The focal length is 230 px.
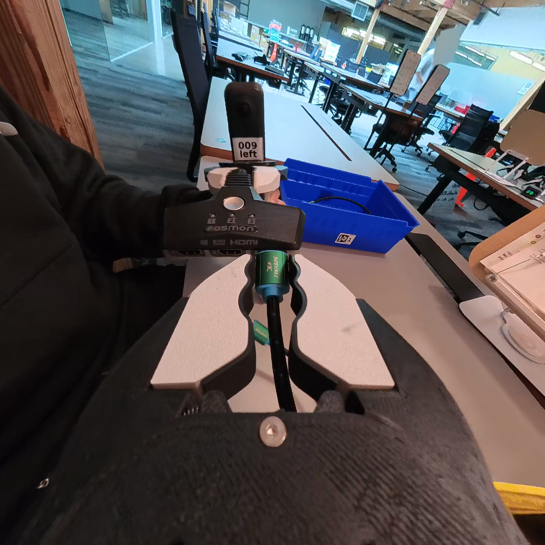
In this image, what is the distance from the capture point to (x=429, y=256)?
0.629 metres

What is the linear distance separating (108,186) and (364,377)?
17.01 inches

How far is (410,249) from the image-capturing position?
2.063ft

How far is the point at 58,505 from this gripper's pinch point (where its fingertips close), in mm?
121

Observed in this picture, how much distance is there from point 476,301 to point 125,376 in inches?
27.48

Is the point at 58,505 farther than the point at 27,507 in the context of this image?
No

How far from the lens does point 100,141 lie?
2091 millimetres

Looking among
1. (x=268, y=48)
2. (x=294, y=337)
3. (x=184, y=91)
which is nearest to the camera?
(x=294, y=337)

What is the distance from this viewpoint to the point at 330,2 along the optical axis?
4.901 metres

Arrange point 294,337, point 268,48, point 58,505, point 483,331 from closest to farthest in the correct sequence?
1. point 58,505
2. point 294,337
3. point 483,331
4. point 268,48

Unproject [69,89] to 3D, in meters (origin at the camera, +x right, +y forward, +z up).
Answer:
(-0.519, 0.585, 0.468)

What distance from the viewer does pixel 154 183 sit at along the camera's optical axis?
73.87 inches

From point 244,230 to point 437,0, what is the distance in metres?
7.945

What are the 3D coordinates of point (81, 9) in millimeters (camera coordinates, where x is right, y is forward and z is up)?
(-3148, 3777, 4344)

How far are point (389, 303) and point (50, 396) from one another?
52.1 centimetres

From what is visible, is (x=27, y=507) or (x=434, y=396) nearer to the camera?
(x=434, y=396)

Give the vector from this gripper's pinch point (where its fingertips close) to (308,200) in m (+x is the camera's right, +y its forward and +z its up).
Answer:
(0.103, 0.511, 0.197)

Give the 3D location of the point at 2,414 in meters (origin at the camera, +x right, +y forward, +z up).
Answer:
(-0.232, 0.196, -0.122)

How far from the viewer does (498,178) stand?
5.152 ft

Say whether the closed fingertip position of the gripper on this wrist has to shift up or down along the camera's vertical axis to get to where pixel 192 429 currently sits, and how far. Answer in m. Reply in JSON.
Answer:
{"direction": "down", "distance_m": 0.042}

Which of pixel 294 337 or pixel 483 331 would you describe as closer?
pixel 294 337

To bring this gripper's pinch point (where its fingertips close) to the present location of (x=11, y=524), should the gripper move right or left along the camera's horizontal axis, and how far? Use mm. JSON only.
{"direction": "left", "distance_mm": 238}

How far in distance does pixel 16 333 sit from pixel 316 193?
2.053ft

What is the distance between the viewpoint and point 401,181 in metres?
3.461

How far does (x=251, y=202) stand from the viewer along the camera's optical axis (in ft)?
0.518

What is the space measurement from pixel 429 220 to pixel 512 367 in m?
2.761

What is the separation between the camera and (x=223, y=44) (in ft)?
9.530
